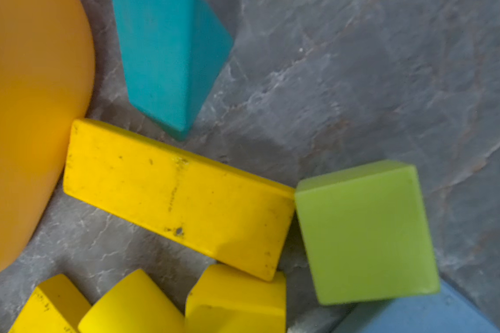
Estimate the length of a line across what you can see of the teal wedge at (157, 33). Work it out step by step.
Actual size ≈ 3.4 cm
Opposite edges: (119, 40), (222, 24)
Size in pixels = √((222 − 119)² + (40 − 24)²) = 104 px
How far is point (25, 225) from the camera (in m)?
0.125
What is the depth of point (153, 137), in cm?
12.2
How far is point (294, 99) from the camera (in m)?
0.104
